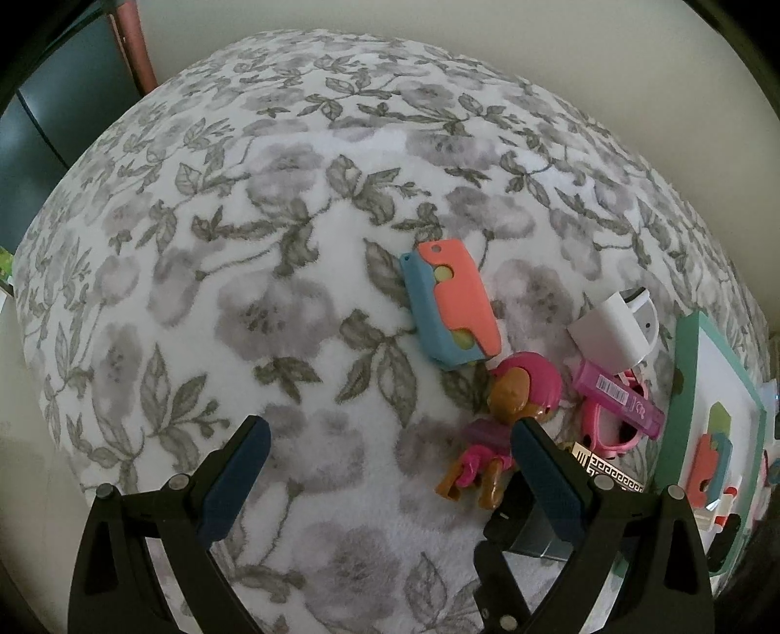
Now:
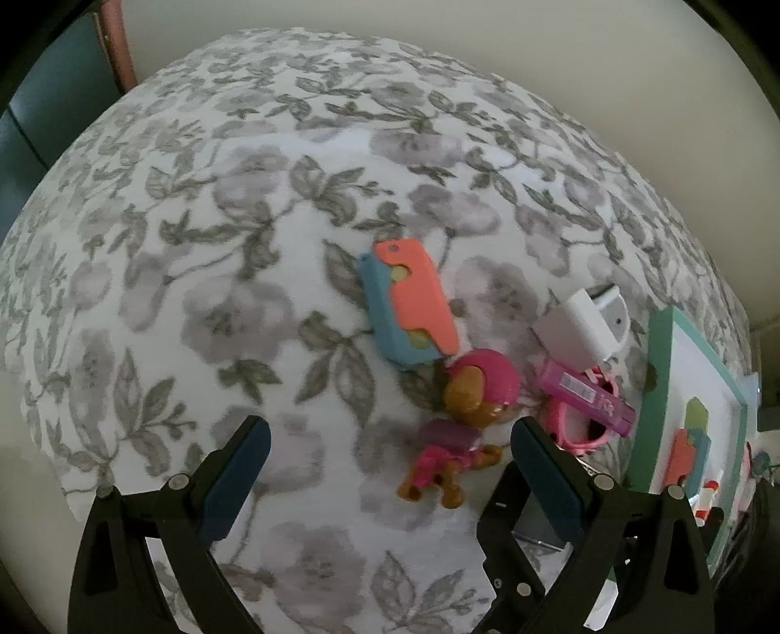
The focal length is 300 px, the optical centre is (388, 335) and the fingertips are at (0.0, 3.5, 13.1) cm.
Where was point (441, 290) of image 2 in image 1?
[484, 291]
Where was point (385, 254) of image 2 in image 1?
[428, 254]
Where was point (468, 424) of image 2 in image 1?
[509, 425]
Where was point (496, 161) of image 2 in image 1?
[529, 165]
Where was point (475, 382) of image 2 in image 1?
[521, 383]
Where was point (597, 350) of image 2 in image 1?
[631, 353]
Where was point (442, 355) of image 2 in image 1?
[485, 356]
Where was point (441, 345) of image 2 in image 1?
[485, 345]
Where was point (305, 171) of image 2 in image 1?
[342, 170]
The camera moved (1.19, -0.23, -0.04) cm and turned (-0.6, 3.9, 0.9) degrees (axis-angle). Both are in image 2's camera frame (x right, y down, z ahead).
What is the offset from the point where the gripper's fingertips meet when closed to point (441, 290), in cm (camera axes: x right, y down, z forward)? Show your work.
Same point in image 1: (484, 291)
Lens distortion: too large to triangulate
Depth by eye: about 16.2 cm
Right of the camera = (x - centre x) * depth / focal length = (441 - 388) * 16.2 / 300 = 2.9 cm
Down from the camera = (y - centre y) * depth / focal length = (290 - 335) * 16.2 / 300 = -2.4 cm
From the fingertips = (right, down, depth) - fingertips = (2.9, -2.4, 16.2) - (0.0, 3.5, 13.1) = (2.9, -5.9, 3.1) cm
Is that point where the fingertips would close? no
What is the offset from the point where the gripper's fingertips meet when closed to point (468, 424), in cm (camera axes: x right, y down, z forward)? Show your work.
Same point in image 1: (509, 425)
Lens distortion: too large to triangulate
Depth by eye: about 13.3 cm
Right of the camera: about 3.7 cm
Down from the camera: about 4.2 cm
From the fingertips = (right, down, depth) - fingertips = (3.7, 4.2, 13.3) - (0.0, 3.5, 13.1) = (3.7, 0.7, 0.2) cm
Is that point where the fingertips would close? maybe
